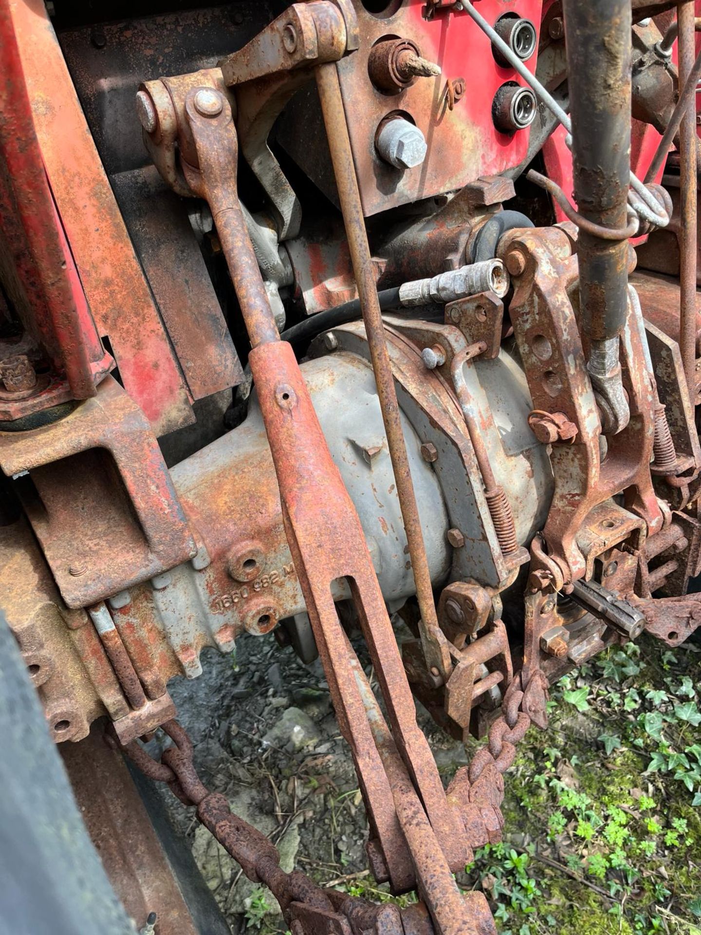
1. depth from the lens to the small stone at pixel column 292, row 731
~144.1 centimeters
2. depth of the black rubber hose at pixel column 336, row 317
~119.8 centimeters
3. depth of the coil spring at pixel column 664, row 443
~117.4 centimeters
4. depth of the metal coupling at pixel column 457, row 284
~106.6 centimeters
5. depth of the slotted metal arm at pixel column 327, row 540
~89.9 centimeters
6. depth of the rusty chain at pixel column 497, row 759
~102.3 centimeters
